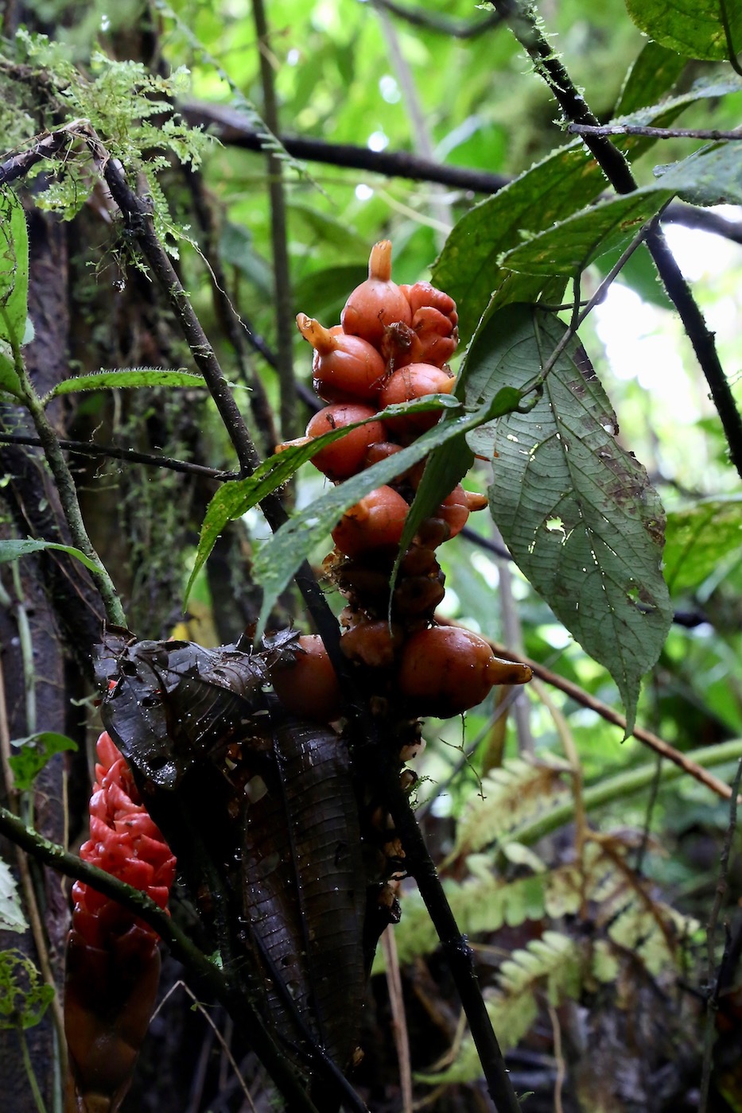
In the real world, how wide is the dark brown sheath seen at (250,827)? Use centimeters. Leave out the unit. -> 4.9
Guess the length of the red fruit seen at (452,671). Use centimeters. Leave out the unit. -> 3.5
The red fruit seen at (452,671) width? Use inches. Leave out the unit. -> 0.9
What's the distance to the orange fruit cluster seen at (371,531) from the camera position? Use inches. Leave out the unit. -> 13.2
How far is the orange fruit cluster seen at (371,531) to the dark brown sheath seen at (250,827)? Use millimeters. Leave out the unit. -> 86
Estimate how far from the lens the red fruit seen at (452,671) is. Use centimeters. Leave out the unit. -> 33.4
